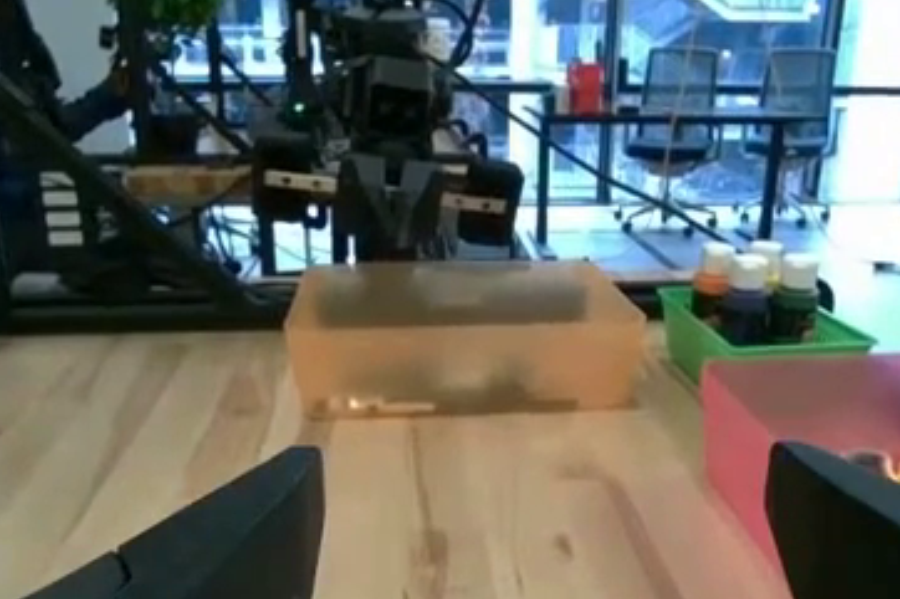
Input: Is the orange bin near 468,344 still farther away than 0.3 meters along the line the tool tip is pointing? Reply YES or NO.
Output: YES.
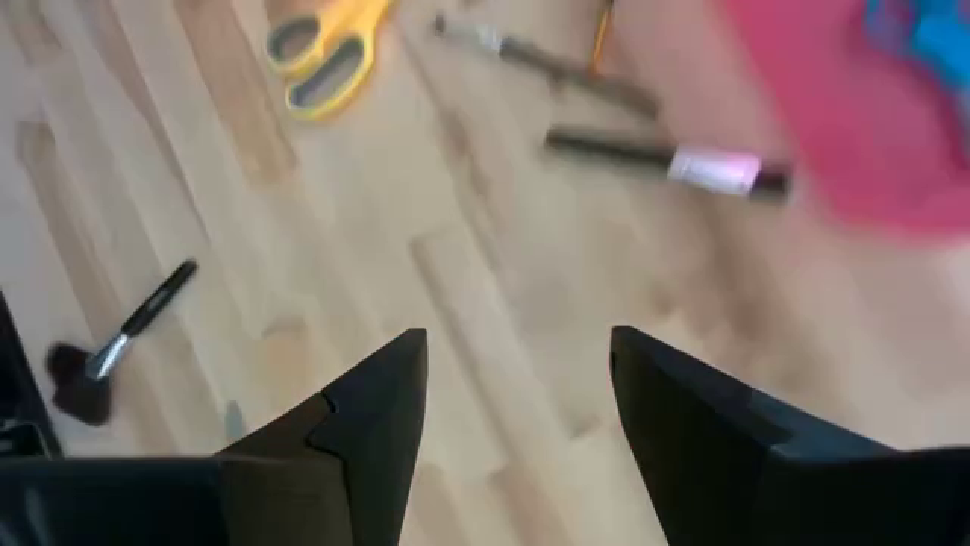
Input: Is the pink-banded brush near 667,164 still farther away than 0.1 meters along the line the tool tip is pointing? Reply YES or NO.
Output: YES.
